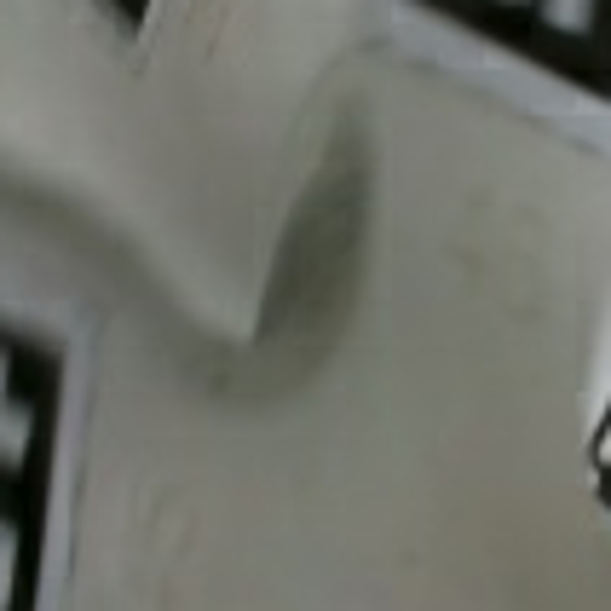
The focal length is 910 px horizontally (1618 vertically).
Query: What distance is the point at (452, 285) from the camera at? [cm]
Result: 8.2 centimeters from the camera.
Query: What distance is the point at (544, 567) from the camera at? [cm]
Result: 8.5 centimeters from the camera.
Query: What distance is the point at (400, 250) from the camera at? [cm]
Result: 8.2 centimeters from the camera.
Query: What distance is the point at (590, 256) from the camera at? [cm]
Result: 8.0 centimeters from the camera.
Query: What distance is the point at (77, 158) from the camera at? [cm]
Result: 19.2 centimeters from the camera.
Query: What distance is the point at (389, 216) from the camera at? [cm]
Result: 8.1 centimeters from the camera.
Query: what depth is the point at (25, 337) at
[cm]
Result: Somewhere near 8.4 centimeters.
